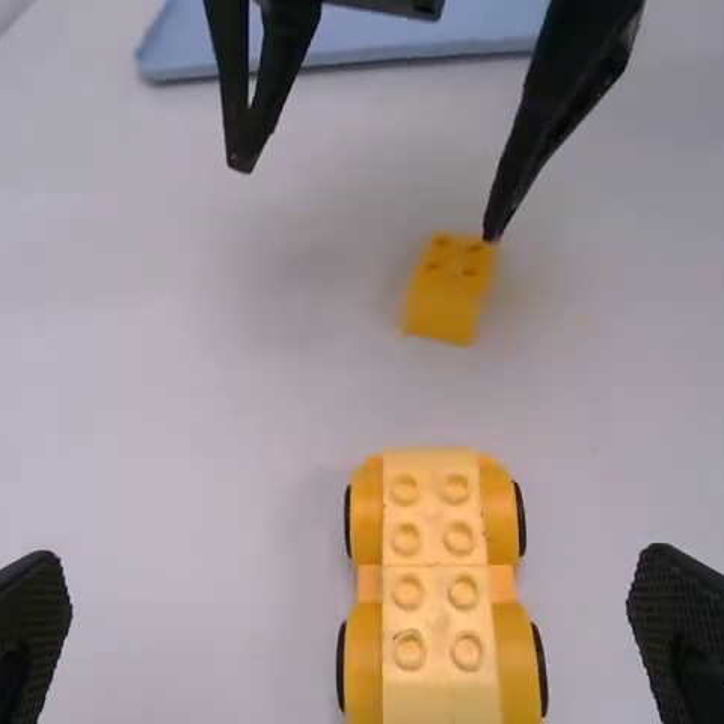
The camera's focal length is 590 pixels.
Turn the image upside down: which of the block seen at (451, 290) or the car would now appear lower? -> the block
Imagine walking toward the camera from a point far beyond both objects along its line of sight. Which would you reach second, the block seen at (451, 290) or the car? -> the car
